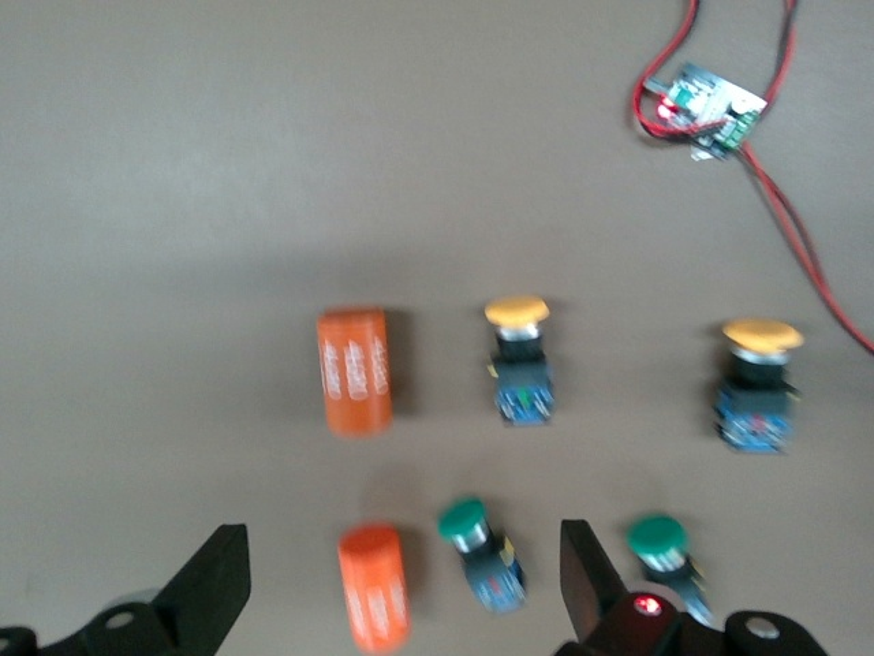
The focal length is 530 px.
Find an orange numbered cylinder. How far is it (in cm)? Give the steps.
Pixel: (353, 349)
Endpoints: (323, 374), (388, 369)
Size in pixels = √((388 - 323)² + (374 - 369)²) = 65 px
Real size ≈ 4.3 cm
Depth = focal length × real size / size in pixels = 530 × 4.3 / 65 = 35.1 cm
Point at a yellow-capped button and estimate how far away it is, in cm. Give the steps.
Pixel: (514, 310)
Endpoints: (485, 314), (548, 309)
Size in pixels = √((548 - 485)² + (314 - 309)²) = 63 px
Real size ≈ 3.9 cm
Depth = focal length × real size / size in pixels = 530 × 3.9 / 63 = 32.8 cm
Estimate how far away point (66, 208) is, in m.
0.39
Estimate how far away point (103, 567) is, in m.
0.48
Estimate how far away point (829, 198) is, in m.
0.31
